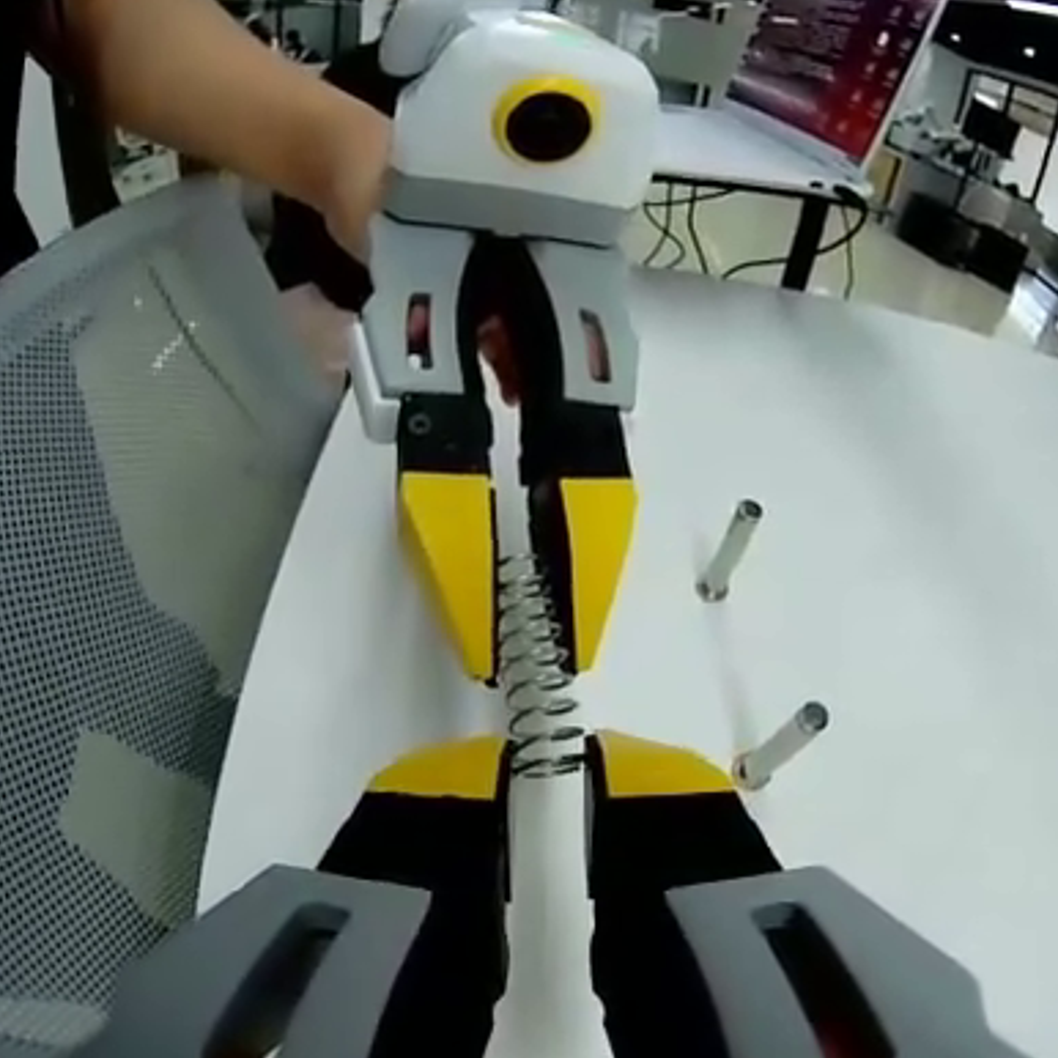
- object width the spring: 1.7 cm
